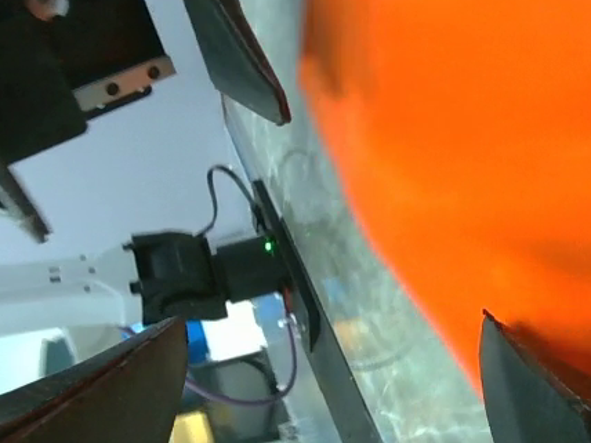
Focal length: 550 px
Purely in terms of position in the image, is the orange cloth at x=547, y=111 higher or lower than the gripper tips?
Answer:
higher
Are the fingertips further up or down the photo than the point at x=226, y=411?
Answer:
up
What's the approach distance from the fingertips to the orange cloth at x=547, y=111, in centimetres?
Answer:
~3.4 centimetres
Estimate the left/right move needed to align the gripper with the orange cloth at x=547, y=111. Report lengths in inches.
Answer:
right by 2.1 inches
